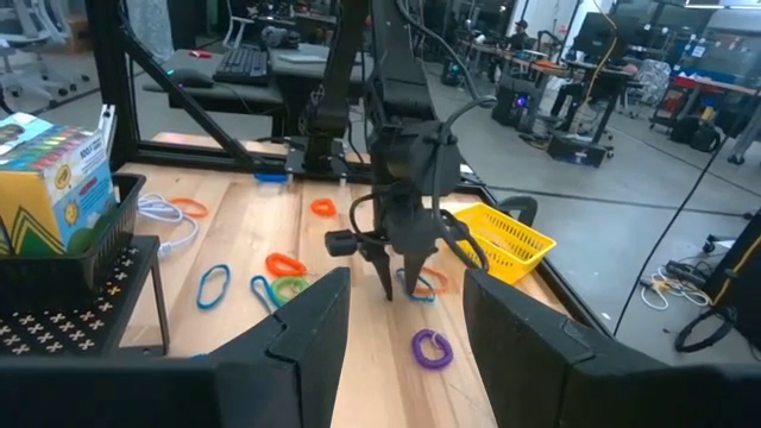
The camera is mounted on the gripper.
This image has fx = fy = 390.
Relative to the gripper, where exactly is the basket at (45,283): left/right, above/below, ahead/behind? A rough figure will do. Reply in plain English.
Go 20 centimetres to the left, 6 centimetres down and 10 centimetres forward.
